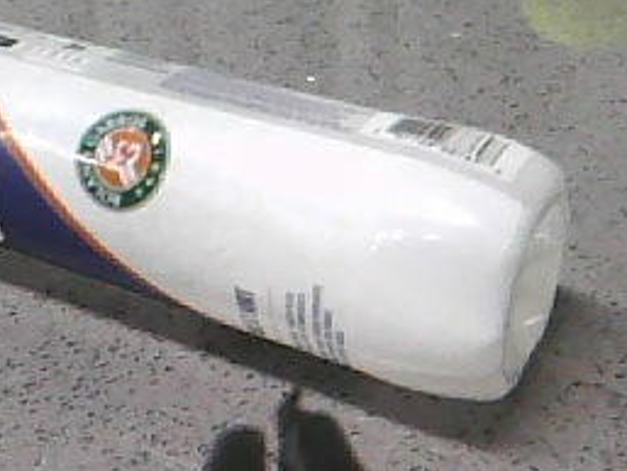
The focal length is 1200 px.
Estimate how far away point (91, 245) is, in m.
0.34
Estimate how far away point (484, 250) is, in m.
0.29
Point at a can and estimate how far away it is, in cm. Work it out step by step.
Position in the image: (218, 206)
Edge pixels: (182, 304), (248, 82)
Span in pixels = √((248 − 182)² + (304 − 82)²) = 232 px
Physical span ≈ 6.6 cm
Distance = focal length × physical span ÷ span in pixels = 1200 × 6.6 ÷ 232 = 34.1 cm
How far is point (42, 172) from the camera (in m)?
0.34
